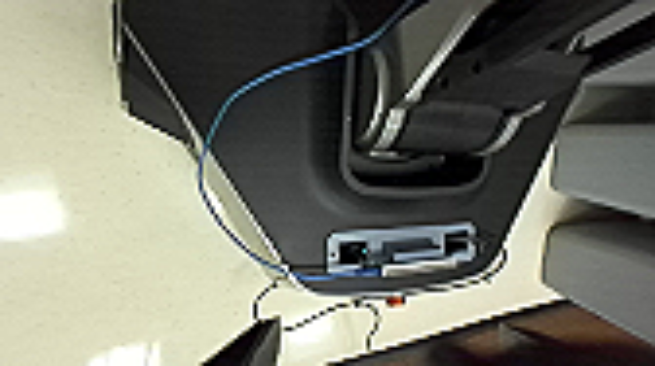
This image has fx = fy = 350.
Prompt: Can you tell if the surface at 134,17 is more than 49 cm away from the camera? (Y/N)
Response: N

Prompt: I want the one farther from the camera, the surface at 247,274 or the surface at 76,56.
Response: surface at 247,274

Prompt: Depth ordering question: the surface at 489,110 in front of the surface at 462,274 relative to the camera? (Y/N)
Response: Y

Prompt: please estimate depth for the surface at 438,231
In cm, please. Leave out the unit.
Response: 47.6

Prompt: Guess how far the surface at 352,68 is from the lens. In cm, please. Leave out the unit.
Response: 37.3

